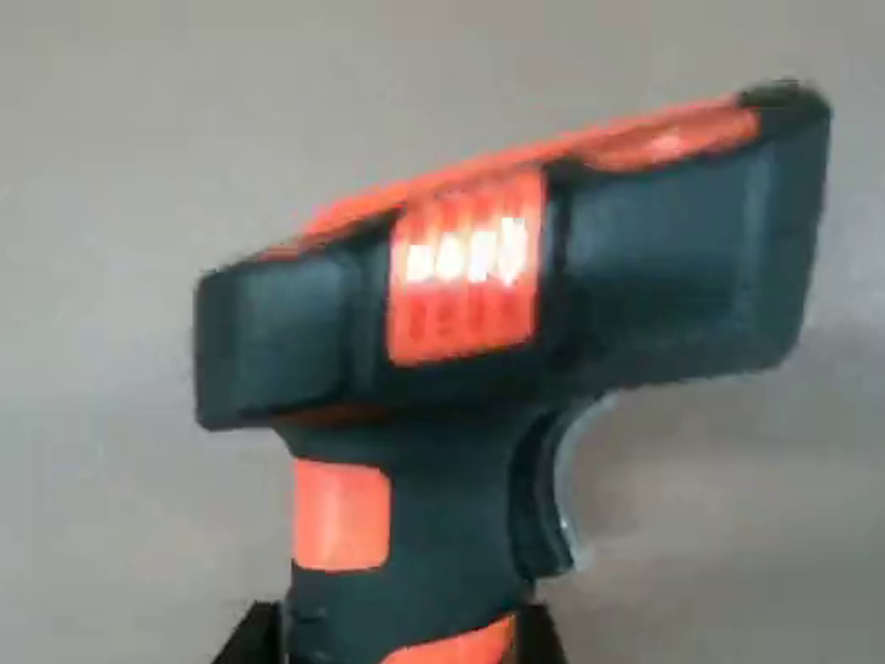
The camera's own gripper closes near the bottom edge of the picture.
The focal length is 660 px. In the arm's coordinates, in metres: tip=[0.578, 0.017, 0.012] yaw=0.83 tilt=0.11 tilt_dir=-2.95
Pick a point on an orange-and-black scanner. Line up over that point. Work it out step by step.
Orange-and-black scanner: at (424, 341)
Going straight down, the gripper lands at: (402, 632)
Offset right in the image ≈ 0.012 m
Offset up in the image ≈ 0.065 m
Image right, in the arm's axes = (cos(yaw), sin(yaw)) = (cos(0.83), sin(0.83)) = (0.675, 0.738)
Image up, in the arm's axes = (-sin(yaw), cos(yaw)) = (-0.738, 0.675)
Move = offset right × image right + offset up × image up = 0.012 × (0.675, 0.738) + 0.065 × (-0.738, 0.675) = (-0.040, 0.053) m
Goal = tip + move = (0.578, 0.017) + (-0.040, 0.053) = (0.538, 0.070) m
Length of the move = √((-0.040)² + 0.053²) = 0.066 m
Lined up to begin with (within 0.02 m)? 0.066 ≥ 0.02, so no
